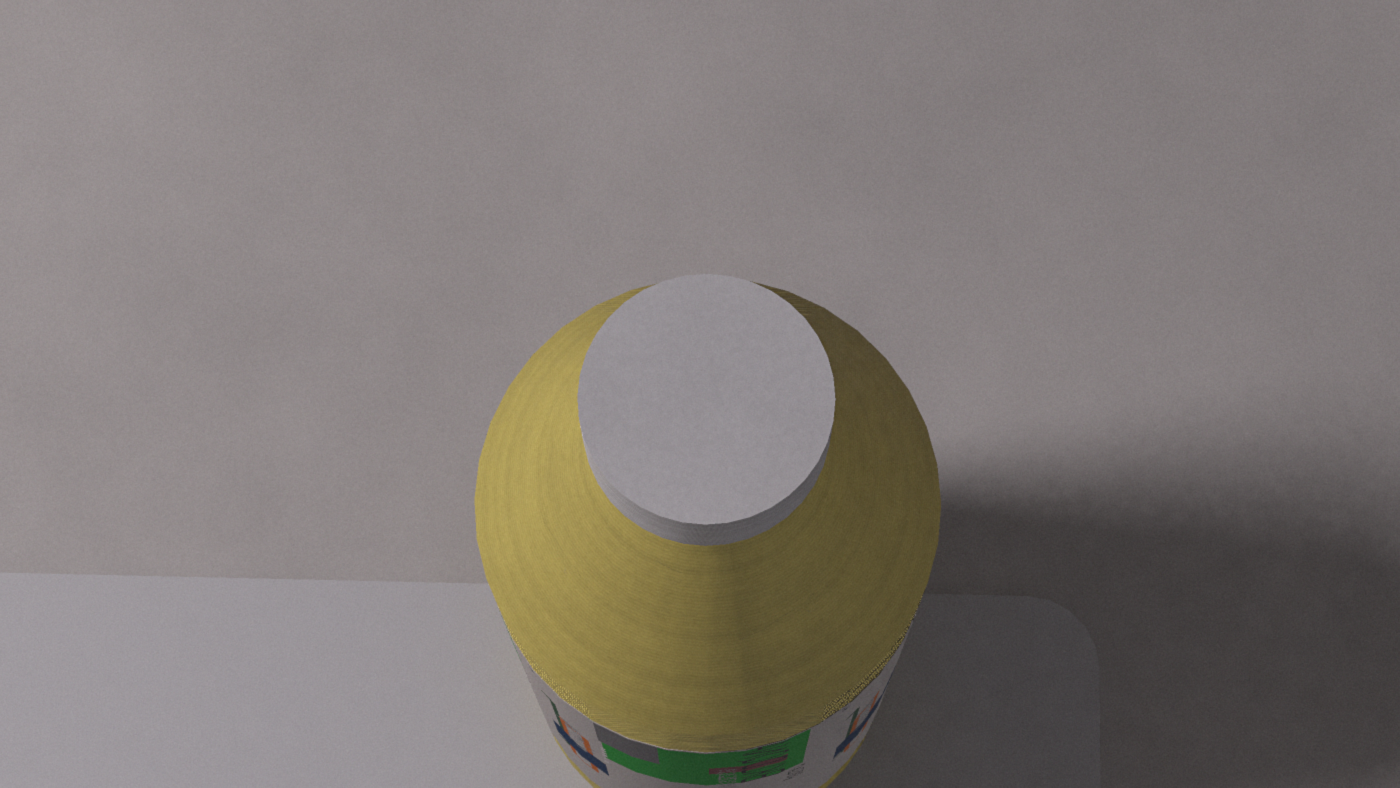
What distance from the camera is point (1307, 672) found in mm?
533

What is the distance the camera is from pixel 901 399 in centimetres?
40.0

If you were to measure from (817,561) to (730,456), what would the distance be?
0.04 m

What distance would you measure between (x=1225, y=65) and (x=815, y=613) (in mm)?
220

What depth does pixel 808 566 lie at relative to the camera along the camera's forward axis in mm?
372

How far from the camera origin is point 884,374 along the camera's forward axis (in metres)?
0.40

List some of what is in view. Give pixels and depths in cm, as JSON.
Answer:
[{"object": "bottle", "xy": [708, 534], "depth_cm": 34.6}]

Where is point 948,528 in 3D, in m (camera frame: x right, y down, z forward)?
(0.045, 0.025, 0.540)

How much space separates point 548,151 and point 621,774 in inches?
5.52

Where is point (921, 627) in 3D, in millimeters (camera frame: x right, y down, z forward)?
(40, 42, 535)

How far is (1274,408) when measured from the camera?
54.5 centimetres

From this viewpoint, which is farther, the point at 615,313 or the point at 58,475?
the point at 58,475

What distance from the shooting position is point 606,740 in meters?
0.43

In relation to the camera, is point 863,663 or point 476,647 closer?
point 863,663

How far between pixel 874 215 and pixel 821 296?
0.02m

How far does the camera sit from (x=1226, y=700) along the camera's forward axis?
0.53 metres

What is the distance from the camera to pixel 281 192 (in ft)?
1.82

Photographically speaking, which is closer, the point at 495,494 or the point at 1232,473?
the point at 495,494
